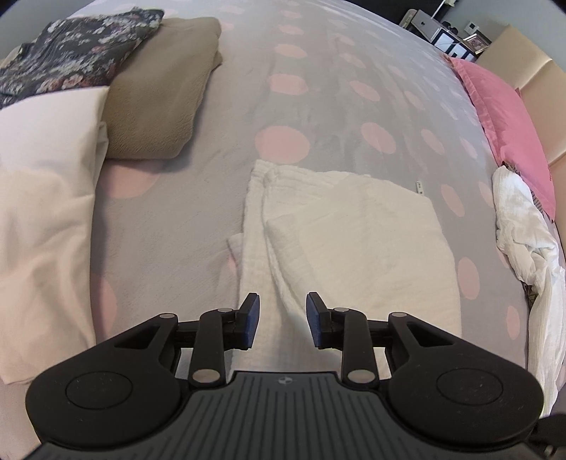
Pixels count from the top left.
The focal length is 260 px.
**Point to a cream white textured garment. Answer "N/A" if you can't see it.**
(335, 226)

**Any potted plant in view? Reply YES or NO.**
NO

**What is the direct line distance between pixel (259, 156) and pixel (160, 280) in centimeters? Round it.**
Straight line: 18 cm.

